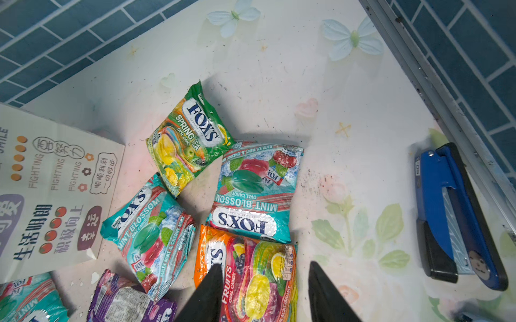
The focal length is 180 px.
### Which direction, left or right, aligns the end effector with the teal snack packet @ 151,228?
left

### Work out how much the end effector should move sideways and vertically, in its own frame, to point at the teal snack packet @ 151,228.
left 173 mm, then down 123 mm

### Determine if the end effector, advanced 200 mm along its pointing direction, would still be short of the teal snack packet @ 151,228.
no

